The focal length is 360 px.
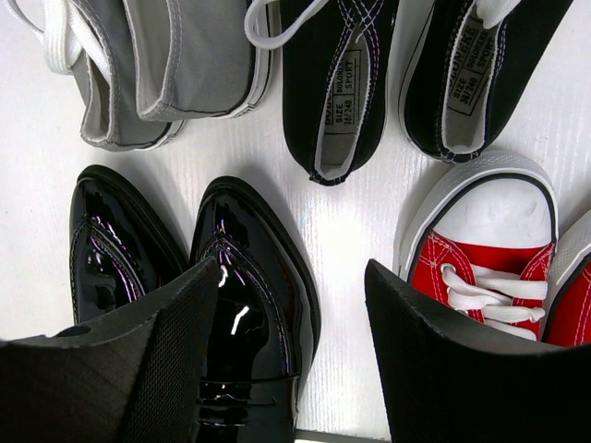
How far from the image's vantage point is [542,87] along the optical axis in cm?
21.6

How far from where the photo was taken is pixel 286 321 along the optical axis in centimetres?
25.1

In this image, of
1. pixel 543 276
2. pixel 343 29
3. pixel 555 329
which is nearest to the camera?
pixel 343 29

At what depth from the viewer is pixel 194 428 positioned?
23.8 centimetres

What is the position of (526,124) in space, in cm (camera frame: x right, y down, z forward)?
(14.4, -6.1, 22.4)

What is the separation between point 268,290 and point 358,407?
15.7 cm

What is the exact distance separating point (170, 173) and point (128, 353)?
22.1cm

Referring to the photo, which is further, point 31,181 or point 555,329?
point 31,181

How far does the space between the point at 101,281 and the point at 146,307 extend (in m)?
0.192

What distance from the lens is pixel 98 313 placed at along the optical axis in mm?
263

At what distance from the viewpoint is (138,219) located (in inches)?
10.11

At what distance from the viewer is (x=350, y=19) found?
168 mm

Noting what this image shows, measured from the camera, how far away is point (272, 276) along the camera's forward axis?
0.242 meters

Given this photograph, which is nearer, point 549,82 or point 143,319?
point 143,319

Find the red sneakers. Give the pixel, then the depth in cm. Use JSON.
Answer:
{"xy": [480, 258], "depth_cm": 21.5}

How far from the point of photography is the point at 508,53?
0.566 ft

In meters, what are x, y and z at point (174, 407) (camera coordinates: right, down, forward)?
(-0.033, 0.050, 0.097)

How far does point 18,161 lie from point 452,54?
326 millimetres

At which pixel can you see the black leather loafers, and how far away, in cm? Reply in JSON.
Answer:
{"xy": [249, 305], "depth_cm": 23.9}
